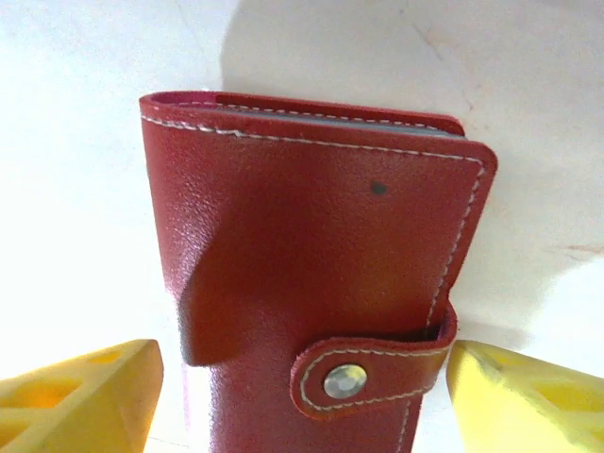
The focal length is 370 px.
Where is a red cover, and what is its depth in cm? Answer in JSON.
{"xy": [315, 238], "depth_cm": 7.4}
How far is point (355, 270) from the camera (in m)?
0.08
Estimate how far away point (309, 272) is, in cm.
7.7
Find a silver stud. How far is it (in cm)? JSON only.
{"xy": [344, 381], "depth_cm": 8.2}
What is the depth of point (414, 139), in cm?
6.8
